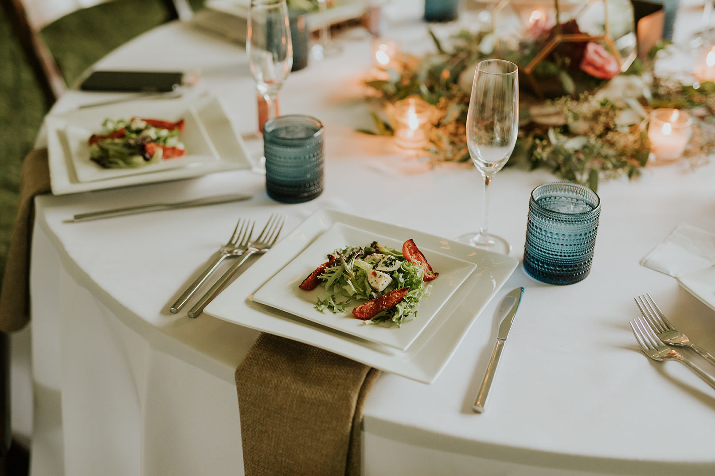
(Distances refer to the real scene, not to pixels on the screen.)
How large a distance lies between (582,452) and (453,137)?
2.92 feet

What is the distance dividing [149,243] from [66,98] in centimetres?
75

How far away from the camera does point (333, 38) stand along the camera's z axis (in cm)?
212

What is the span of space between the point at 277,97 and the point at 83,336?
0.73 m

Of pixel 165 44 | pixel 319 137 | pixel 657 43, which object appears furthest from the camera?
pixel 165 44

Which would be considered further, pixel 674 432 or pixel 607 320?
pixel 607 320

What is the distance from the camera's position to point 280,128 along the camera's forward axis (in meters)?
1.16

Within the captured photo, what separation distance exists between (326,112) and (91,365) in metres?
0.86

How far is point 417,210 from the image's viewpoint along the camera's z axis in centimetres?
118

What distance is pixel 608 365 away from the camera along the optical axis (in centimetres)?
79

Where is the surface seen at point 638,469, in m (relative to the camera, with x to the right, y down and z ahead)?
(0.31, 0.26, 0.66)

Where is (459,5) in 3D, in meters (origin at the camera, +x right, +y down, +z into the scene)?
(0.37, -0.85, 2.18)

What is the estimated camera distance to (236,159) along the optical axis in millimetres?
1223

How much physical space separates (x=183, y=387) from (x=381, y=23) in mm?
1616

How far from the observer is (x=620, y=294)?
923 mm

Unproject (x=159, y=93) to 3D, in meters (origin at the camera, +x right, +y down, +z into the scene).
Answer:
(-0.53, -0.39, 1.60)

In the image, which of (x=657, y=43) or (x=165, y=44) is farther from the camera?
(x=165, y=44)

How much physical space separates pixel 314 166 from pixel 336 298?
39 centimetres

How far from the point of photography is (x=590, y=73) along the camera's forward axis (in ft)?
4.52

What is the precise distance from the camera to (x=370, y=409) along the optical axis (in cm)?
72

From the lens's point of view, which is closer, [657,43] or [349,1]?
[657,43]

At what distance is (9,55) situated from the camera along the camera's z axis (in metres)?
2.70

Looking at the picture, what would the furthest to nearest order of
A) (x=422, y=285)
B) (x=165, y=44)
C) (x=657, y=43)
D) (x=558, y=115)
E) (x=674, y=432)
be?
(x=165, y=44)
(x=657, y=43)
(x=558, y=115)
(x=422, y=285)
(x=674, y=432)
